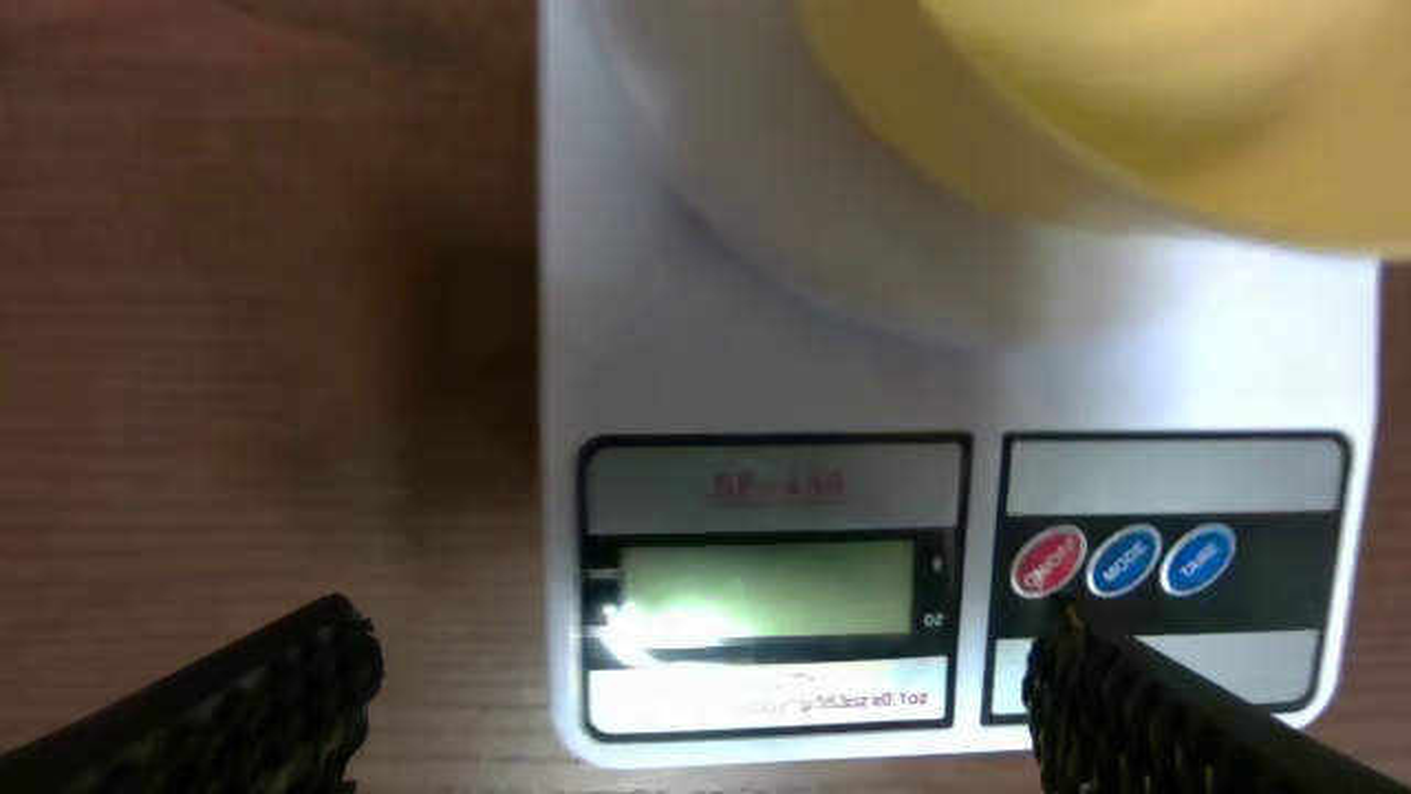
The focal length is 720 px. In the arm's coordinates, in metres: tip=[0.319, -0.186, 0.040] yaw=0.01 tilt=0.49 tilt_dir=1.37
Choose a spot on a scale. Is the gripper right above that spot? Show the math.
Scale: pixel (885, 442)
Where the gripper would land: (687, 597)
Error right in the image ≈ 0.033 m
Error up in the image ≈ 0.027 m
Image right, in the arm's axes = (cos(yaw), sin(yaw)) = (cos(0.01), sin(0.01)) = (1.000, 0.010)
Image up, in the arm's axes = (-sin(yaw), cos(yaw)) = (-0.010, 1.000)
Move = error right × image right + error up × image up = 0.033 × (1.000, 0.010) + 0.027 × (-0.010, 1.000) = (0.033, 0.027) m
Goal = tip + move = (0.319, -0.186) + (0.033, 0.027) = (0.352, -0.159) m
Distance to move = √(0.033² + 0.027²) = 0.043 m
Lined up (within 0.02 m)? 0.043 ≥ 0.02, so no
